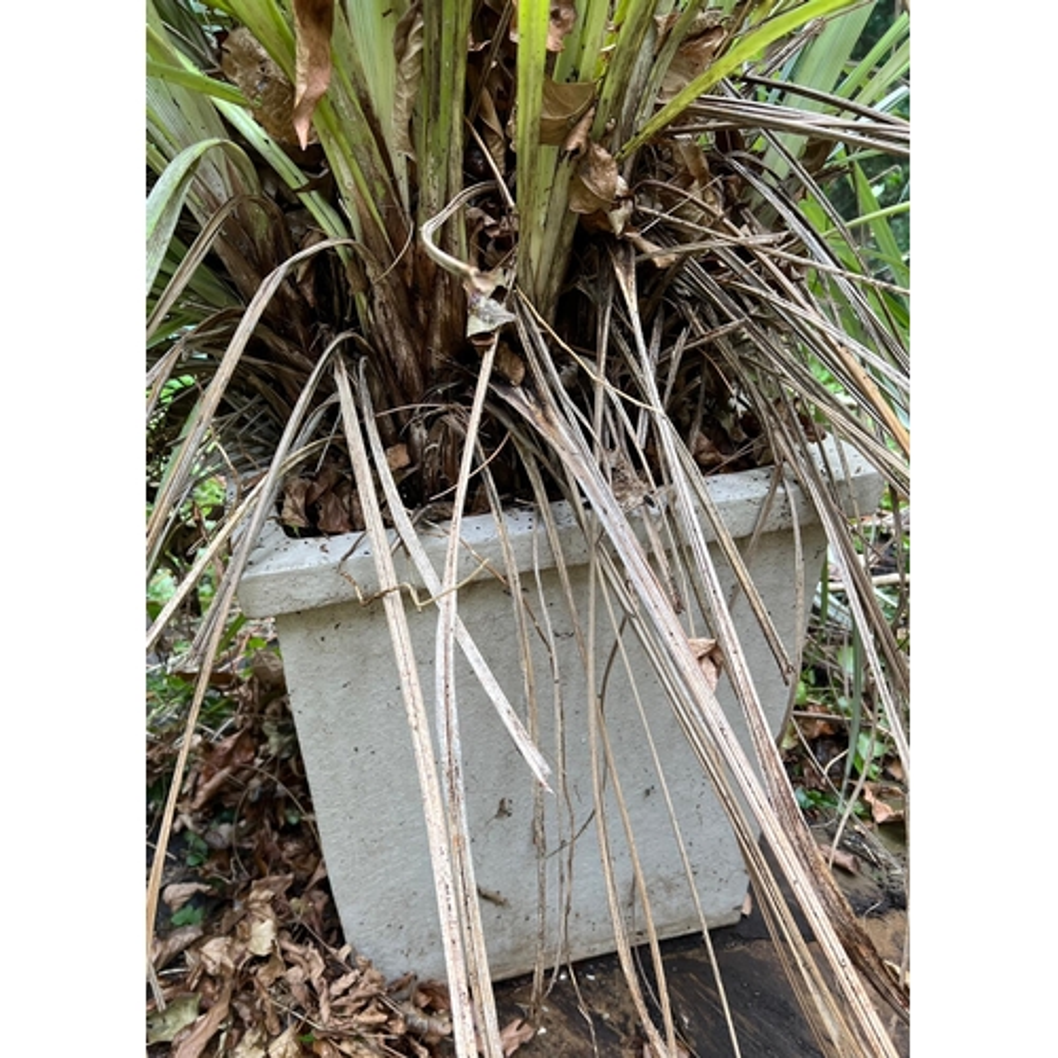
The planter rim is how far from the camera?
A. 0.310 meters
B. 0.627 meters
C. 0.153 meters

B

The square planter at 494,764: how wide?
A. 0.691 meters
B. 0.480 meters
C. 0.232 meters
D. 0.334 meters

D

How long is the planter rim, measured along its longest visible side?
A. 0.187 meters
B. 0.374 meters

B

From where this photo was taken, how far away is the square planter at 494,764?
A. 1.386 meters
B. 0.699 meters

B

